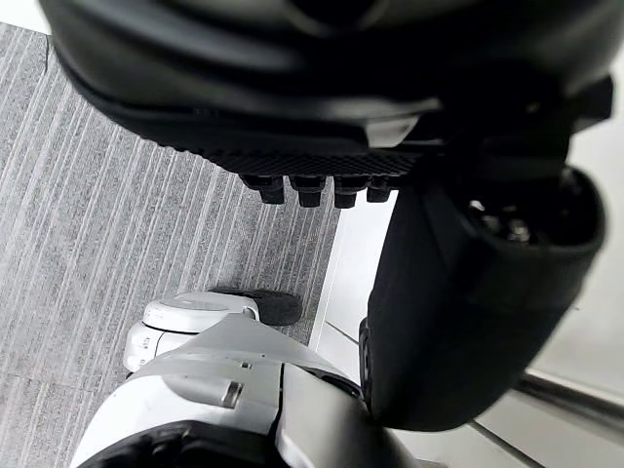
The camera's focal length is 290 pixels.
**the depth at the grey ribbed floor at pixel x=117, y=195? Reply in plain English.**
The grey ribbed floor at pixel x=117, y=195 lies at roughly 22.0 inches from the camera.

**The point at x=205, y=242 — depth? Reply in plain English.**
In this image, the depth of the point at x=205, y=242 is roughly 22.9 inches.

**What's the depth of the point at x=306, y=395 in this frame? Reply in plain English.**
In this image, the depth of the point at x=306, y=395 is roughly 3.4 inches.

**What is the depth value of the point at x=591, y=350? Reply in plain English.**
The picture puts the point at x=591, y=350 at a depth of 4.1 inches.

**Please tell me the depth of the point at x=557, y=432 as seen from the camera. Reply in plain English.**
The camera is separated from the point at x=557, y=432 by 4.3 inches.

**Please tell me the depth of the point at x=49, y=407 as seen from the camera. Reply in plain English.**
The picture puts the point at x=49, y=407 at a depth of 20.3 inches.

